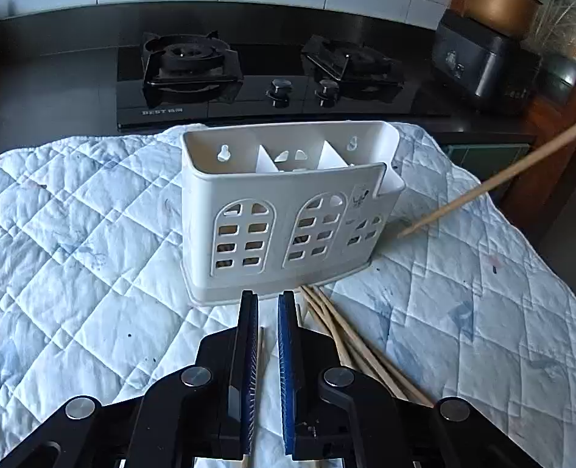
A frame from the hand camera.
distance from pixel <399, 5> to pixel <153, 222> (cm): 111.7
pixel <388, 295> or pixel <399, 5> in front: pixel <388, 295>
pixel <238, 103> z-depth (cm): 65.5
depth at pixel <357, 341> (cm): 31.2
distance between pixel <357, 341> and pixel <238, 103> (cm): 49.9
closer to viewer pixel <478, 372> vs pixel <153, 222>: pixel <478, 372>
